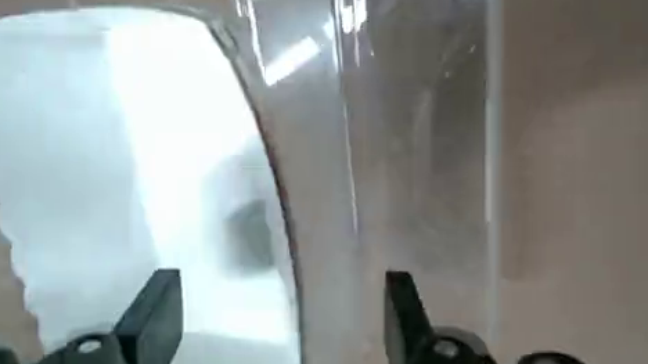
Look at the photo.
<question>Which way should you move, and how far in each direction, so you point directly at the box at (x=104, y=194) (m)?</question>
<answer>Left: 0.075 m / up: 0.014 m</answer>
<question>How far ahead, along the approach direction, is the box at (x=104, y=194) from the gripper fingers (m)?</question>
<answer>0.056 m</answer>
